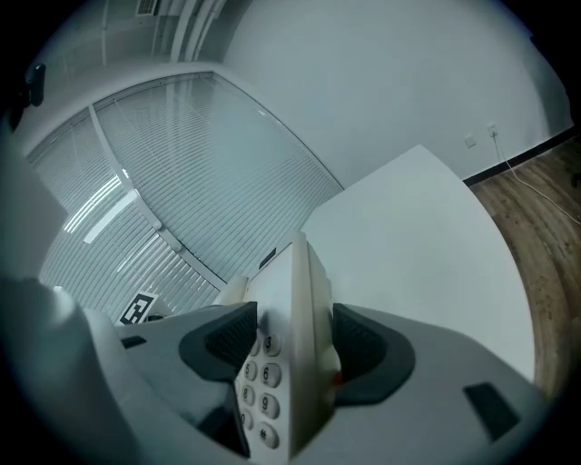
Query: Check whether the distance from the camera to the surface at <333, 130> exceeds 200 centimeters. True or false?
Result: false
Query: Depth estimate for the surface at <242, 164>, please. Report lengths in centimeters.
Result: Maybe 62.1 centimeters.
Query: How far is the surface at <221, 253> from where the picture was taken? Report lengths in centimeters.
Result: Close to 47.9 centimeters.
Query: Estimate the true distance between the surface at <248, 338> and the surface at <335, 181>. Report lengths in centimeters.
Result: Straight line: 111.1 centimeters.
